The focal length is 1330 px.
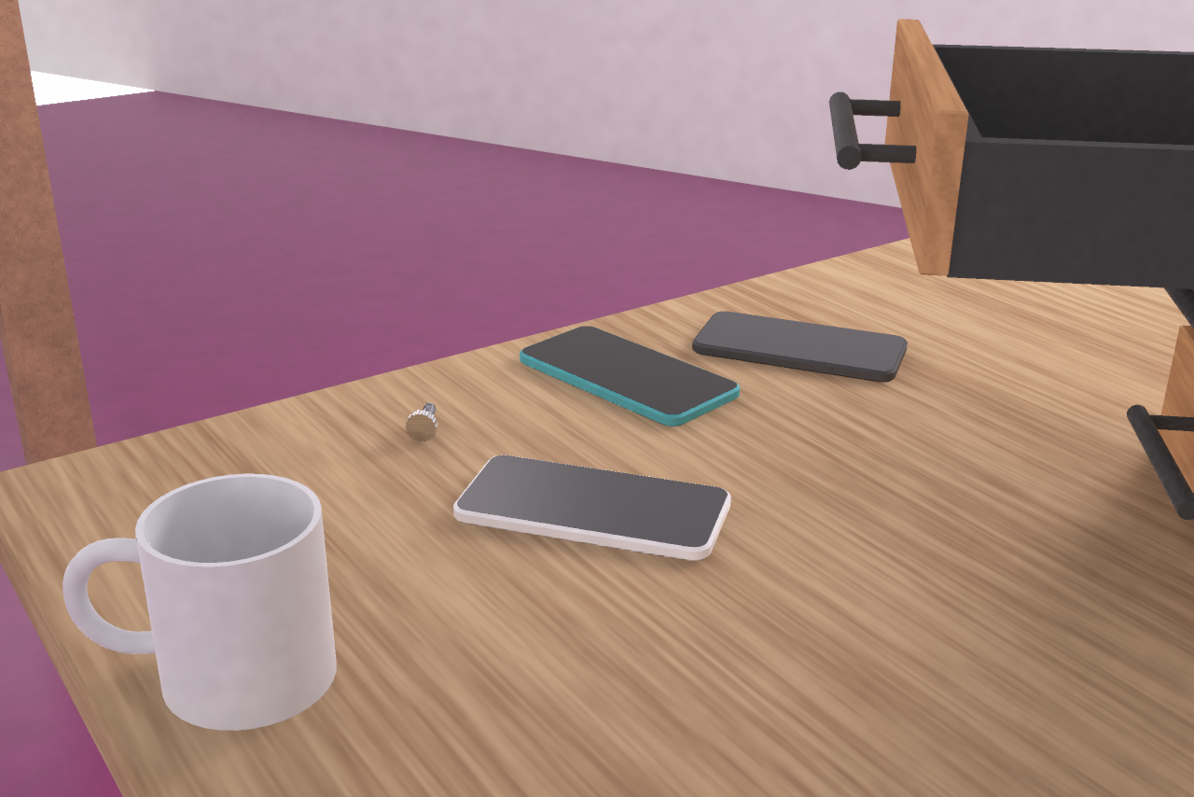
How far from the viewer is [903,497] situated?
75.6 cm

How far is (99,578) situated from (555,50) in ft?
11.685

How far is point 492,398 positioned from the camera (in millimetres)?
868

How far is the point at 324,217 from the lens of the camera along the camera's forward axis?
3.591m

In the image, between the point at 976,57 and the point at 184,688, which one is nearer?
the point at 184,688

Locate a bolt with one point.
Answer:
(423, 424)

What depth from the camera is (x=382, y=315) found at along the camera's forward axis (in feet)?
9.737

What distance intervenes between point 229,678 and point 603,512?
0.765 ft

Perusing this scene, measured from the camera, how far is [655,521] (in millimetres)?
715

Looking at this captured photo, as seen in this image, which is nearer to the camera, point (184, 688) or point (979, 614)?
point (184, 688)

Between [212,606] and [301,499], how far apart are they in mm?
70

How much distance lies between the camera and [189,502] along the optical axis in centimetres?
59.7

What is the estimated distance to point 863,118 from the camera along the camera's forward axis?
3659 mm

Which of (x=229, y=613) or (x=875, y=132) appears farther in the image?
(x=875, y=132)

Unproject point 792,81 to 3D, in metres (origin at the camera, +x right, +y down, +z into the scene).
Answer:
(0.545, -0.884, 3.718)

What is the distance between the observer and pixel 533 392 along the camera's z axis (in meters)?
0.877

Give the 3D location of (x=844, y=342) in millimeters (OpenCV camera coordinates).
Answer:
(174, -39, 934)

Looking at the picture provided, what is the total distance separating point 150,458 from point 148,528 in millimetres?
231
